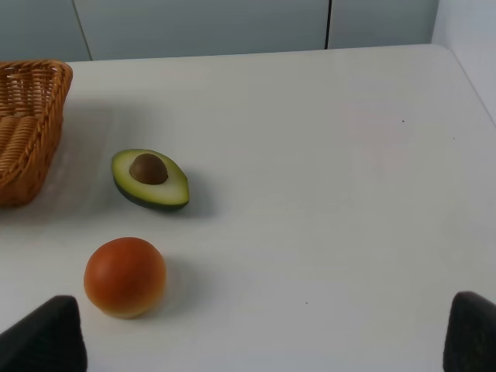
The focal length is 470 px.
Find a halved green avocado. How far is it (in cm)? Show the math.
Position in the image: (160, 189)
Opposite edges: (113, 177), (188, 182)
Apparent size = sqrt((188 - 113)^2 + (182 - 177)^2) = 75 px
Physical size: about 7.4 cm
Distance = focal length * physical size / apparent size = 470 * 7.4 / 75 = 46.4 cm
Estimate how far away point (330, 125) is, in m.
0.569
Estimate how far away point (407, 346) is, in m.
0.387
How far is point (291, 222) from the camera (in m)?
0.473
